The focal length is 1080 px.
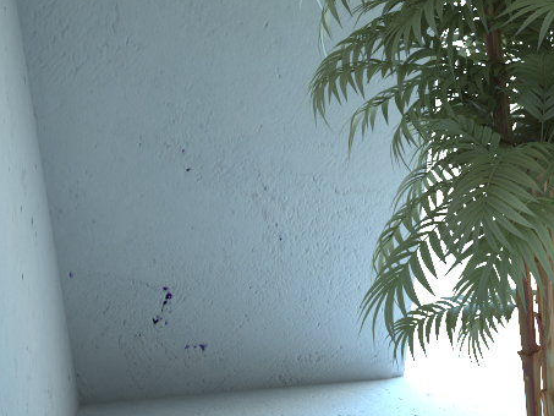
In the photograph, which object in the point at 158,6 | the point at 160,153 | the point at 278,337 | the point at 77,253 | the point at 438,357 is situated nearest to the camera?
the point at 158,6

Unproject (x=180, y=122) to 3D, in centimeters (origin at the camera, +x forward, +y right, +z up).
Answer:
(305, -27, 24)

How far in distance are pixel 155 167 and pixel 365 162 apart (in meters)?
0.61

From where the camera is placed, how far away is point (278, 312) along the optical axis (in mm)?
3570

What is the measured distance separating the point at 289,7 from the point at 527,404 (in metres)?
1.32

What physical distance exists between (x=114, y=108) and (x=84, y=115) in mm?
83

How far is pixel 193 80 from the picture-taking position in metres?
2.96

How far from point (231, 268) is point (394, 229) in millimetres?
1367

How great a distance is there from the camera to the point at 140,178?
316cm

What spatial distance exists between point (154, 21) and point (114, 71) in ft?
0.62

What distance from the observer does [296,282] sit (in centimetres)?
349

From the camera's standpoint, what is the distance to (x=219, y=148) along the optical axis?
312 centimetres

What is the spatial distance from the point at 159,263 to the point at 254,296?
0.34 metres

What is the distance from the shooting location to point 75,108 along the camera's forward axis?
2982mm

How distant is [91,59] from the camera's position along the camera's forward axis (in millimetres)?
2887

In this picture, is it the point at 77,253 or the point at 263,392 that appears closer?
the point at 77,253

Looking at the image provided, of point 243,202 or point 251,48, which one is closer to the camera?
point 251,48

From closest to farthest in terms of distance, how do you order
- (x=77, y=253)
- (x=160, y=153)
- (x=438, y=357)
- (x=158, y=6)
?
(x=158, y=6) < (x=160, y=153) < (x=77, y=253) < (x=438, y=357)

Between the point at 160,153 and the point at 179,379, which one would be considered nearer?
the point at 160,153

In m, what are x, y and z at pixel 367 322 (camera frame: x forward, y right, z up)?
(3.64, 0.30, -0.38)

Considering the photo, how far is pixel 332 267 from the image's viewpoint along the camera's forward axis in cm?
347

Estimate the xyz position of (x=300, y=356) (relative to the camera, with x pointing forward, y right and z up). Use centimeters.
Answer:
(372, 8, -50)

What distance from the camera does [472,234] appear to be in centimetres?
154
